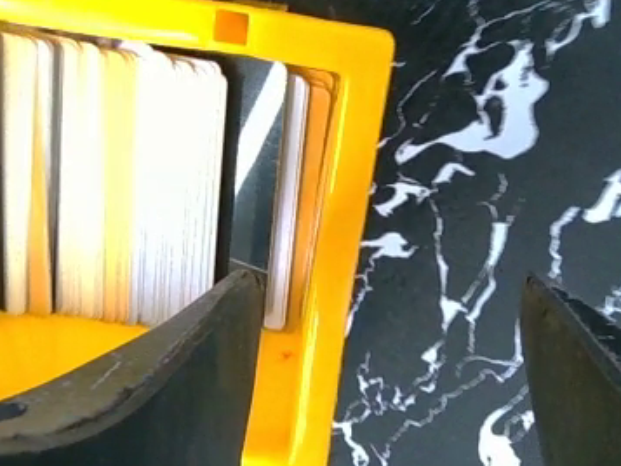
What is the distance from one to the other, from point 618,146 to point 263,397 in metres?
0.147

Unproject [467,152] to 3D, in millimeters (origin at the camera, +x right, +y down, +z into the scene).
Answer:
(54, -28, 231)

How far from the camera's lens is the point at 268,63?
207mm

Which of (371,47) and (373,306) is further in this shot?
(373,306)

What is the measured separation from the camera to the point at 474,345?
0.256 m

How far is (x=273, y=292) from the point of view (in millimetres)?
228

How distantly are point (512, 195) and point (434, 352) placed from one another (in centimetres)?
6.7

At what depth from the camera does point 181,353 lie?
0.100 meters

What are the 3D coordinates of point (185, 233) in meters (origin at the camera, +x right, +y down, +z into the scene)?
(-0.038, 0.000, 0.216)

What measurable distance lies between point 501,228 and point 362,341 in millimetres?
67

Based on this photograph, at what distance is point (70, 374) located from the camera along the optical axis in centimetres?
9.5

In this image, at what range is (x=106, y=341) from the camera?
218 mm

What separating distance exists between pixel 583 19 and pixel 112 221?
0.165 metres

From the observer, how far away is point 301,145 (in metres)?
0.214

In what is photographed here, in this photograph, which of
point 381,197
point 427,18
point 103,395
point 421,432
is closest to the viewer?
point 103,395

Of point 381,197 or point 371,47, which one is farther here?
point 381,197

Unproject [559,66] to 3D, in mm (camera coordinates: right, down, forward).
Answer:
(84, -56, 221)

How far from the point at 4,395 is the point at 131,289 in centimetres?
4.6

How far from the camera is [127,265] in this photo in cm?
21.9

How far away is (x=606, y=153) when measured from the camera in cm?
23.0

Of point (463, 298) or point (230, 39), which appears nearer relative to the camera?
point (230, 39)

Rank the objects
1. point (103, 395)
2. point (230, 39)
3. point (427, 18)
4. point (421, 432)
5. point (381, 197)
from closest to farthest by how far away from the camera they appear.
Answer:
point (103, 395) → point (230, 39) → point (427, 18) → point (381, 197) → point (421, 432)

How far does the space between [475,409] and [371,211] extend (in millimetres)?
92
